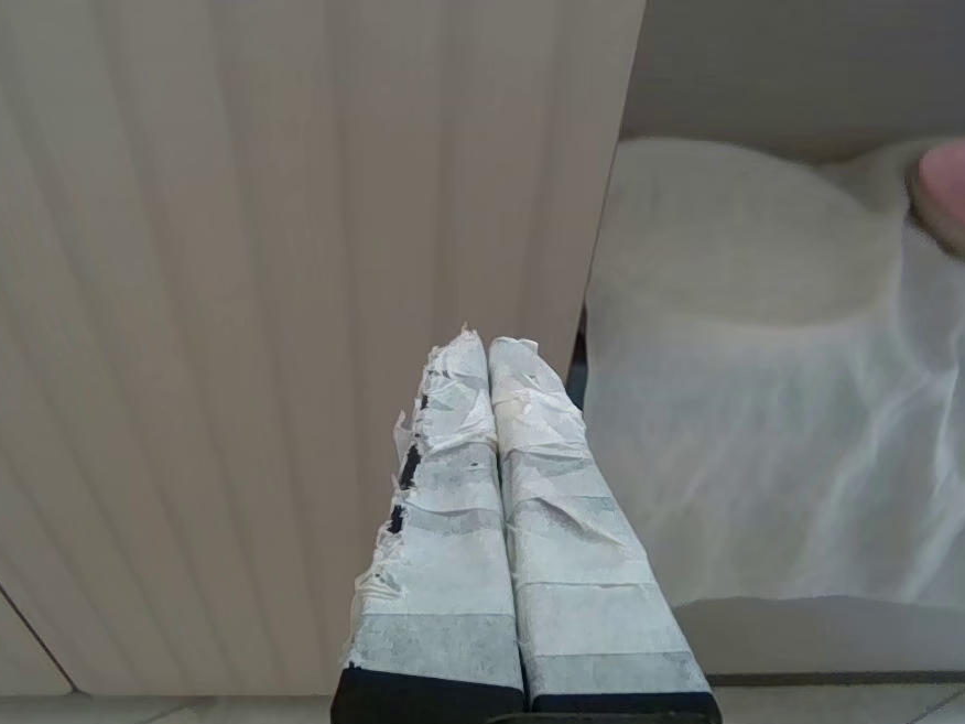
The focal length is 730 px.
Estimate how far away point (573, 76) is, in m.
0.292
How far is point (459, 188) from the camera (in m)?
0.326
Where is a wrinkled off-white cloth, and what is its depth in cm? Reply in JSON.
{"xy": [858, 409], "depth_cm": 46.3}
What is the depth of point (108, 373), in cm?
40.1
